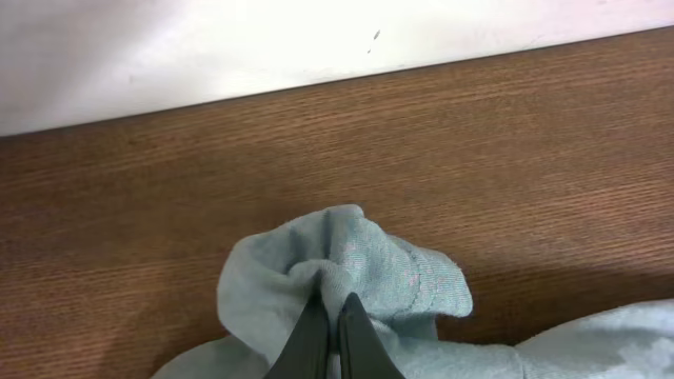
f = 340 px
Question: Where along the depth axis is the spot at pixel x=641, y=174, counting from the camera? Measure in centimeters. Roughly is fine. Reply in plain English.
Answer: Roughly 19 centimeters.

Question: I'd like the distance from the camera to the spot at pixel x=111, y=215. Measure in centimeters. Roughly is fine. Reply in plain English.
Answer: I'd say 18 centimeters.

Question: Find the depth of the spot at pixel x=269, y=19. Measure in centimeters. Roughly is fine. Reply in plain English.
Answer: Close to 14 centimeters.

Question: Please compute the straight-line distance between the spot at pixel x=269, y=19 and the spot at pixel x=641, y=174. Measure in centimeters. Roughly is fine. Reply in plain English.
Answer: Close to 21 centimeters.

Question: If I'm looking through this camera, how far away is the spot at pixel x=133, y=178? Measure in centimeters. Roughly is fine. Reply in plain English.
Answer: That's 19 centimeters.

Question: The spot at pixel x=83, y=120 — depth? Measure in centimeters. Roughly is fine. Reply in plain English.
Answer: It's 19 centimeters away.

